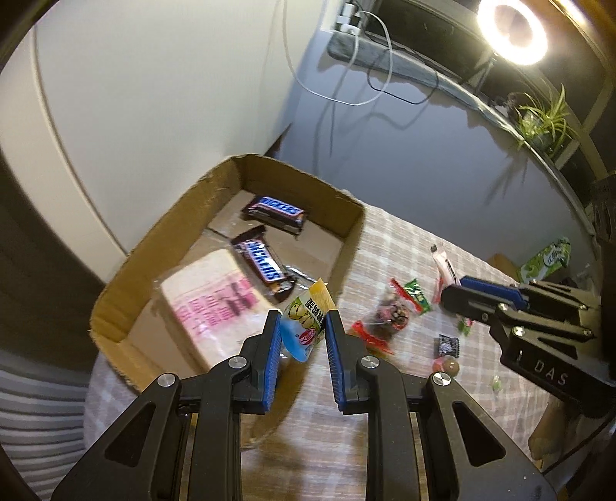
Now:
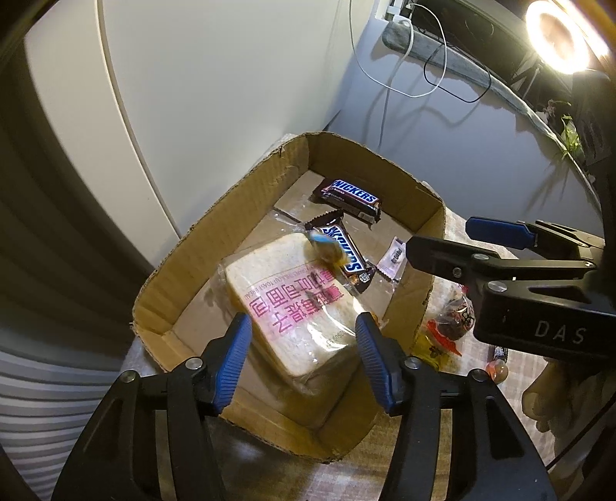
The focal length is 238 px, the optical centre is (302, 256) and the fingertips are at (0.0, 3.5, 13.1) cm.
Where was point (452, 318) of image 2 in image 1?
[380, 318]
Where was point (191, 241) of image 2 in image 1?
[133, 262]
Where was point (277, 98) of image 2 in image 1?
[210, 124]
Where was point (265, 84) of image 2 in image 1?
[195, 114]
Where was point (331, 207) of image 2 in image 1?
[258, 223]
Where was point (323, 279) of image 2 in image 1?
[242, 288]
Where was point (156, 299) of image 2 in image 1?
[109, 312]
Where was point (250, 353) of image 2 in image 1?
[184, 353]
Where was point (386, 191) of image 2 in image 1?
[312, 203]
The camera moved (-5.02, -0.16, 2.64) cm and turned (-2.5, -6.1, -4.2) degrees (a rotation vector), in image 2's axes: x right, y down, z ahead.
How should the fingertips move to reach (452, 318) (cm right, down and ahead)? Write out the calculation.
In image 1: (380, 318)
Lens distortion: too large to triangulate
Estimated depth ≈ 19.9 cm
Right of the camera ≈ 15.1 cm
Down from the camera ≈ 6.2 cm
From the fingertips = (right, down, depth) - fingertips = (15.1, 6.2, 19.9) - (0.0, 3.5, 13.1) = (15.1, 2.7, 6.8) cm
Between the fingers? no
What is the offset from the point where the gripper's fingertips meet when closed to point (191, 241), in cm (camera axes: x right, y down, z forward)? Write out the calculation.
In image 1: (133, 262)
Lens distortion: too large to triangulate
Estimated depth ≈ 16.0 cm
Right of the camera ≈ -8.1 cm
Down from the camera ≈ -1.1 cm
From the fingertips = (right, down, depth) - fingertips = (-8.1, -1.1, 16.0) - (0.0, 3.5, 13.1) = (-8.1, -4.6, 2.9) cm
Between the fingers? no
